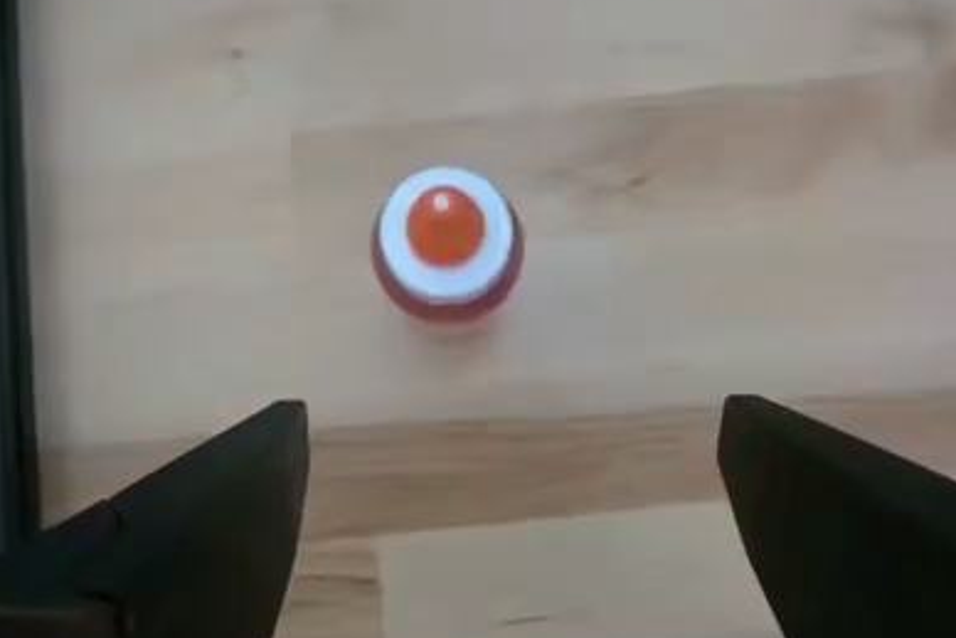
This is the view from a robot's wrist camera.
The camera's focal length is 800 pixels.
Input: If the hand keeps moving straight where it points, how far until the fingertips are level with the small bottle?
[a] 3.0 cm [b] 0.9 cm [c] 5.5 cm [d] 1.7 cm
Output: c
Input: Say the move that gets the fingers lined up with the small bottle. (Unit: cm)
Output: 1.2 cm to the left; 1.3 cm up
